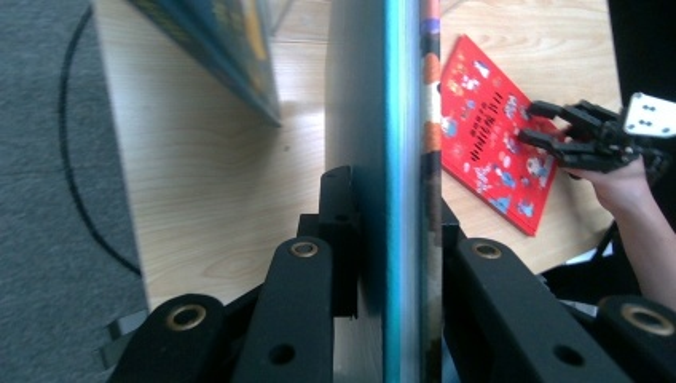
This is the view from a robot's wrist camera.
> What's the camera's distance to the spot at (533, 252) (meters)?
about 0.51 meters
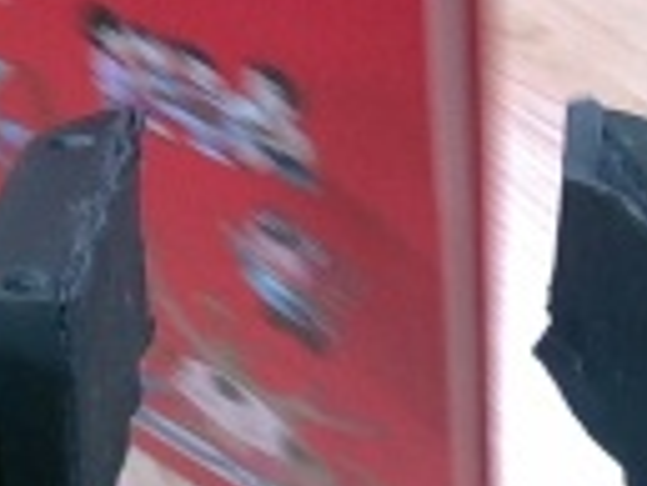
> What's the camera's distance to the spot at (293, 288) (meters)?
about 0.15 meters
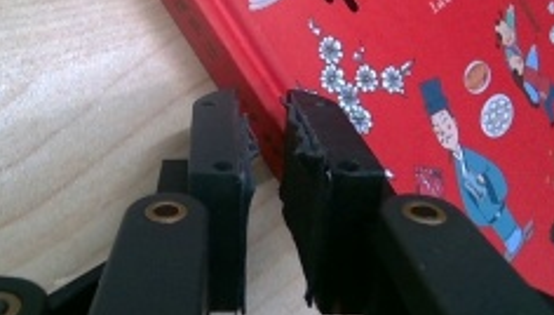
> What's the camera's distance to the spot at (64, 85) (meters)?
about 0.10 meters
